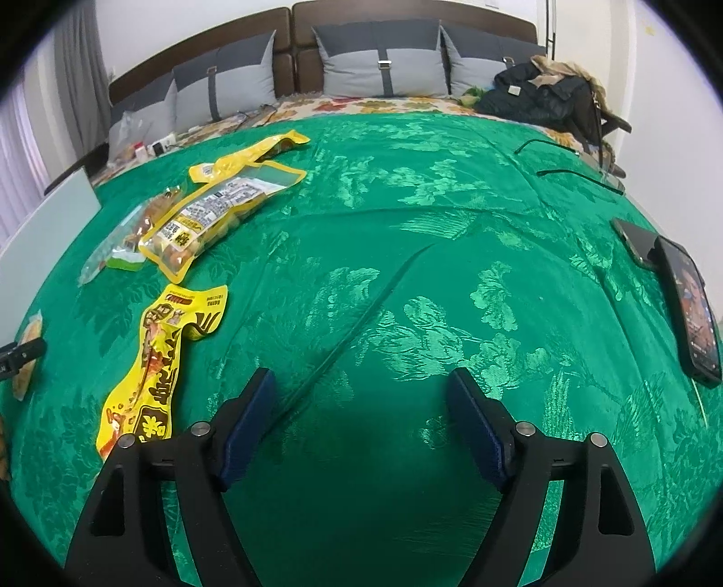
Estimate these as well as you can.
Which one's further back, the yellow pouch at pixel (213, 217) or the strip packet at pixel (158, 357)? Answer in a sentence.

The yellow pouch is further.

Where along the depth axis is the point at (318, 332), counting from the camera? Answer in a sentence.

It's 14.6 cm away.

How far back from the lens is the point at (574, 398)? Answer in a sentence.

It's about 10.5 cm away.

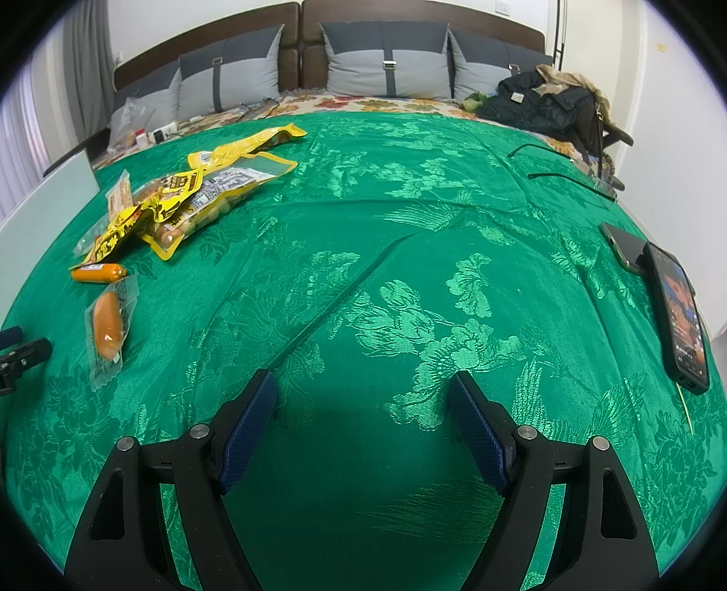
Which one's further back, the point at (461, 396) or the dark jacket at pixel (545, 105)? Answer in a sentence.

The dark jacket at pixel (545, 105) is further.

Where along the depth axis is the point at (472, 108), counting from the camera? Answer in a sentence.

It's 87.7 cm away.

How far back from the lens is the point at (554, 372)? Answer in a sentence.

It's about 12.1 cm away.

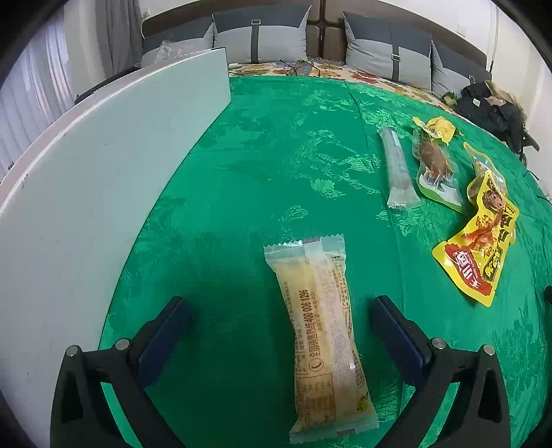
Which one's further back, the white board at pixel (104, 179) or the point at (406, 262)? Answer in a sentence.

The point at (406, 262) is further.

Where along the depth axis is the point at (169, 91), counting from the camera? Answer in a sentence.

It's 14.3 cm away.

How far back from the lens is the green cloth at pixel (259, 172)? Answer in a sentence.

It's about 18.4 cm away.

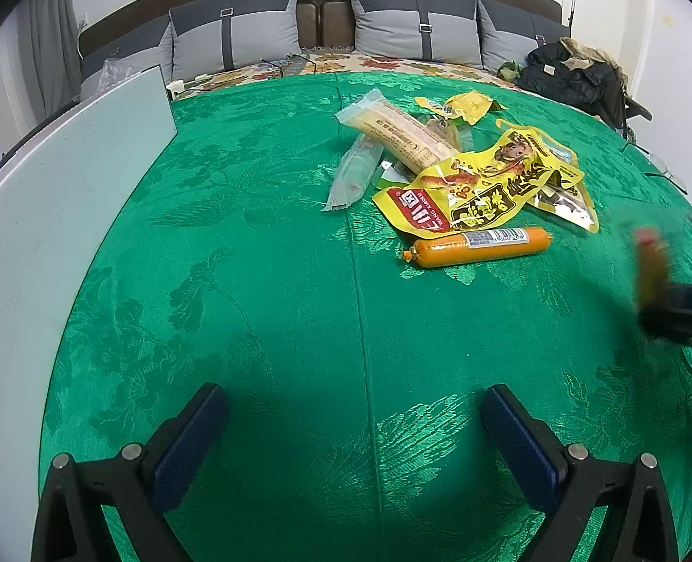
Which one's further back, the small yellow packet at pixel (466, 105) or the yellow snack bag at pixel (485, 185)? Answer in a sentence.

The small yellow packet is further.

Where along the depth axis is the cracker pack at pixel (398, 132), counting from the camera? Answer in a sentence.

It's 19.5 cm away.

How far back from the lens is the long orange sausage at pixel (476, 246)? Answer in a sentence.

It's about 14.8 cm away.

